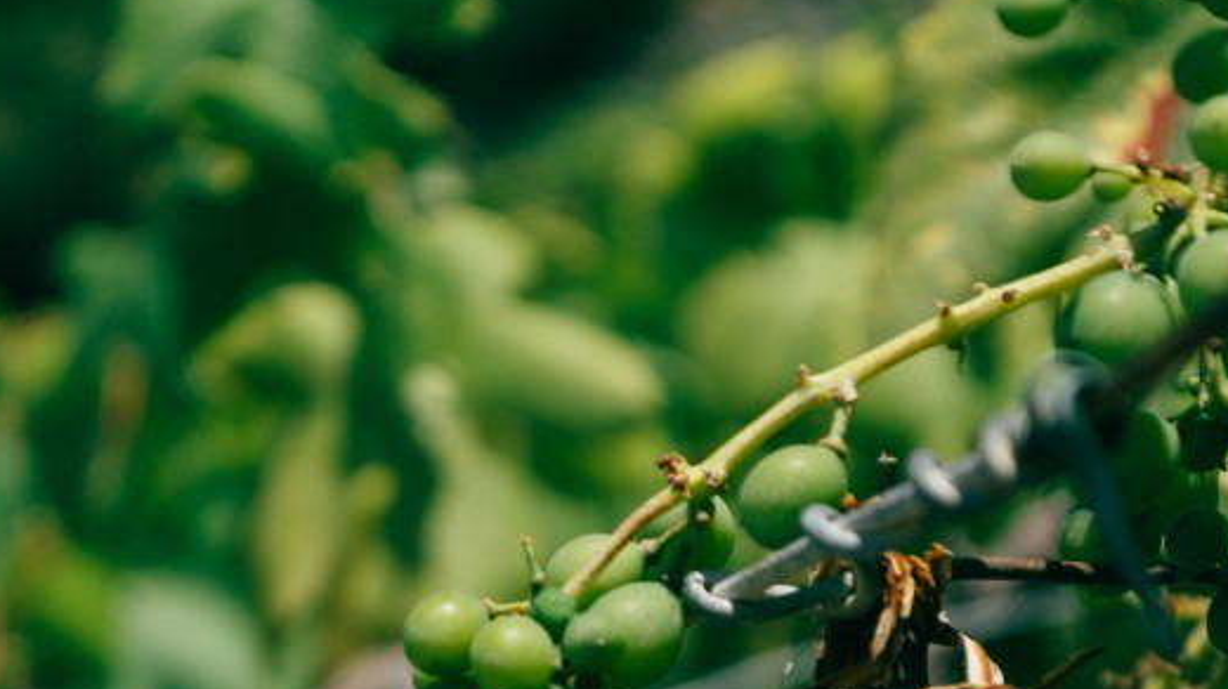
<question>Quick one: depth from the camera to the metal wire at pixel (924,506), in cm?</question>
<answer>approximately 32.2 centimeters</answer>
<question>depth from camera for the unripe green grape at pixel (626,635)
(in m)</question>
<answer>approximately 0.337 meters</answer>
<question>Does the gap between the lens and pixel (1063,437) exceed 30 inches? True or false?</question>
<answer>false</answer>
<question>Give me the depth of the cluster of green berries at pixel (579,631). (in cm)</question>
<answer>approximately 34.0 centimeters</answer>
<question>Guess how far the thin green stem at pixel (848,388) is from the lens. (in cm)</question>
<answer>approximately 34.0 centimeters</answer>
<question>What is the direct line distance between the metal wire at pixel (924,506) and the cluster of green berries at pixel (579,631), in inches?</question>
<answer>approximately 1.6 inches</answer>
